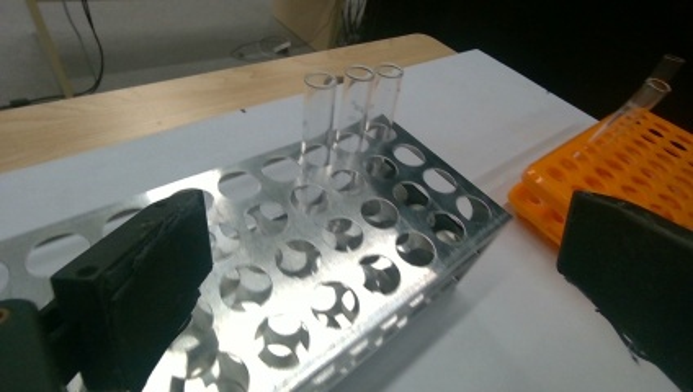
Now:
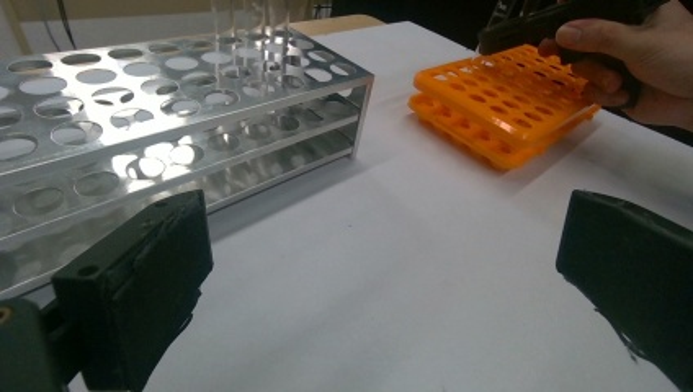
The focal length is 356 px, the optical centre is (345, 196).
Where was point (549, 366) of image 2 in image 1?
out of view
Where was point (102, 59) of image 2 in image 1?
hidden
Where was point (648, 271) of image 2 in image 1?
on the gripper
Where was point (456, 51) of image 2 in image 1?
[539, 96]
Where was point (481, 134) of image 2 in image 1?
hidden
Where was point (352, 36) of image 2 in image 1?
[421, 74]
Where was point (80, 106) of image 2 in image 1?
hidden
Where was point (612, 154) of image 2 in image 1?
out of view
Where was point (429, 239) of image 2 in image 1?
out of view
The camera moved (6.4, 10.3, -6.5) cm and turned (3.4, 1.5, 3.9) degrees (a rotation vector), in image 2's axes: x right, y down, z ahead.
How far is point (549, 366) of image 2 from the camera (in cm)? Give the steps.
Match in image 1: out of view, so can't triangulate
Depth by eye ≈ 19.2 cm
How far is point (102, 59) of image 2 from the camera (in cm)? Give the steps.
Match in image 1: hidden, so can't triangulate
Depth by eye ≈ 20.5 cm
